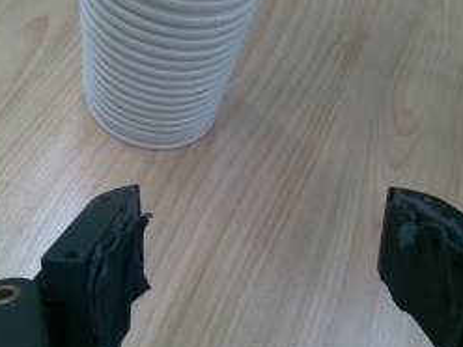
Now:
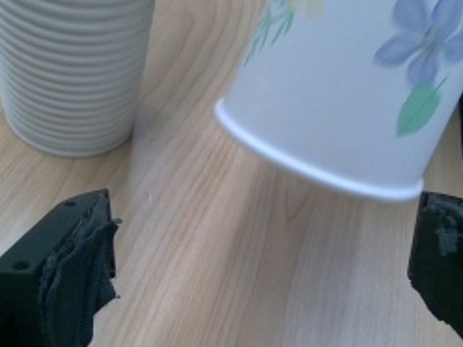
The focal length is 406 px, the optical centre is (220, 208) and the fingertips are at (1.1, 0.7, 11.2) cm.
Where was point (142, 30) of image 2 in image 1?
[241, 24]
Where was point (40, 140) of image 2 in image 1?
[122, 131]
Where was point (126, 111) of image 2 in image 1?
[210, 106]
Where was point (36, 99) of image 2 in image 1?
[124, 91]
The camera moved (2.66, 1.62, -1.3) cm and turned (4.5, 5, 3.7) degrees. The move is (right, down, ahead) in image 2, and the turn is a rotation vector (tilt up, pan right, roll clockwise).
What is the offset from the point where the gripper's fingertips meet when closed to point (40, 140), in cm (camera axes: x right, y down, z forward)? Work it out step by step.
Same point in image 1: (122, 131)
Lens distortion: small
Corrected for the turn = (122, 131) rotated by (-4.5, -5, -3.7) degrees = (81, 170)
Shift in x = 81 − 40 = 41 px
Pixels from centre = 81 − 220 = -139 px
Depth = (focal length × move right − pixels from centre × move ahead) ÷ shift = (406 × 2.66 − (-139) × (-1.3)) ÷ 41 = (1079.96 − 180.7) ÷ 41 = 899.26 ÷ 41 = 21.9 cm
Right of the camera = (x − centre x) × depth ÷ focal length = (40 − 220) × 21.9 ÷ 406 = -9.7 cm
Down from the camera = (y − centre y) × depth ÷ focal length = (140 − 208) × 21.9 ÷ 406 = -3.7 cm
Offset = (right, down, depth) − fingertips = (-9.7, -3.7, 21.9) − (1.1, 0.7, 11.2) = (-10.8, -4.4, 10.7) cm
Between the fingers? no
